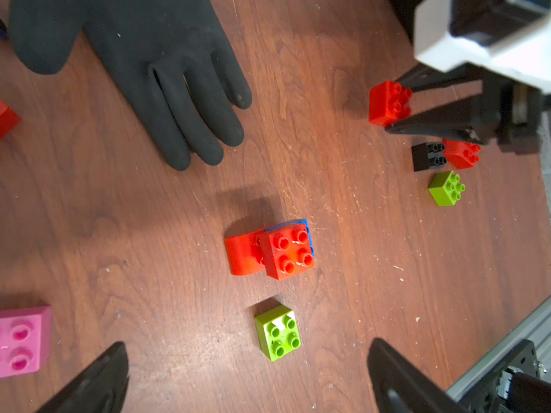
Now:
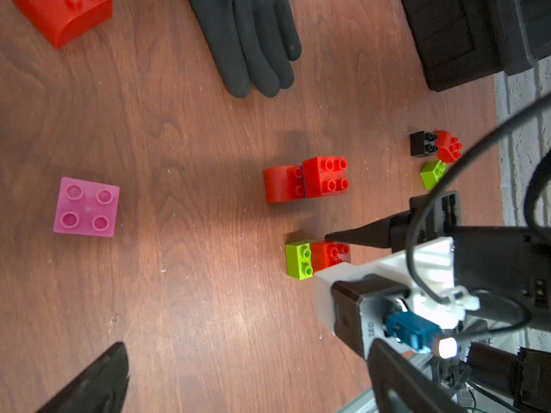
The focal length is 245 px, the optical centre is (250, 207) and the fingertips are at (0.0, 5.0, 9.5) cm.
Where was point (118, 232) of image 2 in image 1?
[55, 352]
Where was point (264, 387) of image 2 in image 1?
out of view
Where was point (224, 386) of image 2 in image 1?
out of view
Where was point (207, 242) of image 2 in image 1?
[162, 335]
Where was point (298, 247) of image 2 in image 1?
[265, 325]
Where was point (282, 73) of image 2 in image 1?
[227, 132]
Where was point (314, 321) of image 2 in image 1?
[304, 390]
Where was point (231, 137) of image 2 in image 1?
[180, 212]
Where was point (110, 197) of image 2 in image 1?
[30, 329]
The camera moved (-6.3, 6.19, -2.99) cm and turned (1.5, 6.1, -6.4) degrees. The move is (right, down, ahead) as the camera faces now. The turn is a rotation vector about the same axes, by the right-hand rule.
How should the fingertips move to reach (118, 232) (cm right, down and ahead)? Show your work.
Match in image 1: (55, 352)
Lens distortion: small
With the camera's turn undone = (55, 352) rotated by (-1.5, -6.1, 6.4) degrees = (-13, 349)
Disparity in x = -13 - 118 = -131 px
Pixels from centre = -13 - 250 = -263 px
Depth = (focal length × move right - pixels from centre × move ahead) / disparity = (245 × (-6.3) - (-263) × (-2.99)) / (-131) = (-1543.5 - 786.37) / (-131) = -2329.87 / (-131) = 17.8 cm
Right of the camera = (x - centre x) × depth / focal length = (118 - 250) × 17.8 / 245 = -9.6 cm
Down from the camera = (y - centre y) × depth / focal length = (232 - 207) × 17.8 / 245 = 1.8 cm
From the fingertips = (right, down, depth) - fingertips = (-9.6, 1.8, 17.8) - (0.0, 5.0, 9.5) = (-9.6, -3.2, 8.3) cm
Between the fingers? no
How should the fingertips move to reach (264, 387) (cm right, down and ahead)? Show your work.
Match in image 1: out of view, so can't triangulate
Depth by eye ≈ 23.9 cm
Right of the camera ≈ 1.4 cm
Down from the camera ≈ 16.4 cm
From the fingertips = (right, down, depth) - fingertips = (1.4, 16.4, 23.9) - (0.0, 5.0, 9.5) = (1.4, 11.4, 14.4) cm
Between the fingers? no
